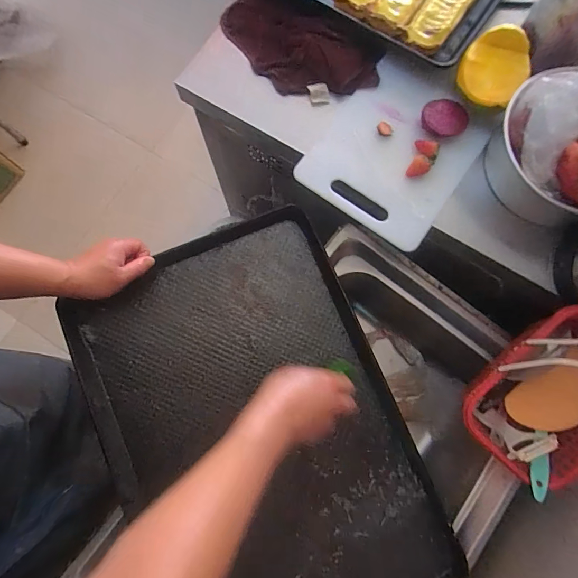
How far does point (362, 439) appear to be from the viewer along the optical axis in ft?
1.848

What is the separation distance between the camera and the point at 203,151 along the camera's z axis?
62.43 inches

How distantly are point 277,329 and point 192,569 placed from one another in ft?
1.102

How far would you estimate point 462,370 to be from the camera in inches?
26.59

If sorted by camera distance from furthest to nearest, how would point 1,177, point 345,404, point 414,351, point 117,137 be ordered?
point 117,137 → point 1,177 → point 414,351 → point 345,404

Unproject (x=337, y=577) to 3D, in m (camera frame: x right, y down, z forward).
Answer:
(0.068, 0.404, 0.521)

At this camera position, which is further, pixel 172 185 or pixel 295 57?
pixel 172 185

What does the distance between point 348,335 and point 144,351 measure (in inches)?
12.43

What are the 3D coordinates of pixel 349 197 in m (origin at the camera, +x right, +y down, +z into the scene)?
(0.088, -0.133, 0.539)

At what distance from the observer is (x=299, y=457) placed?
1.803 ft

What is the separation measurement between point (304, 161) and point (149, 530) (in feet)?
1.585

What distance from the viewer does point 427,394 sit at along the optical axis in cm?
73.1

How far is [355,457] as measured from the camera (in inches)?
21.94

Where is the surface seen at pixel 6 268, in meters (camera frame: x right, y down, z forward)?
(-0.337, -0.025, 0.442)

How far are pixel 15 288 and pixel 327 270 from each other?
0.422 metres

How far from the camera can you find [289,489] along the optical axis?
53.8 cm

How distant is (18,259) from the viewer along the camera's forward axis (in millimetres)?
447

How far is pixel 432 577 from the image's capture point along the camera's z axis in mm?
517

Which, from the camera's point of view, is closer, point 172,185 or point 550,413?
point 550,413

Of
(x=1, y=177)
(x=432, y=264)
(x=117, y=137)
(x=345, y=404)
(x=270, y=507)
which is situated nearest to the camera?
(x=345, y=404)

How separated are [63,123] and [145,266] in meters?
1.380

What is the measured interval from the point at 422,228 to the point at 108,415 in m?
0.527
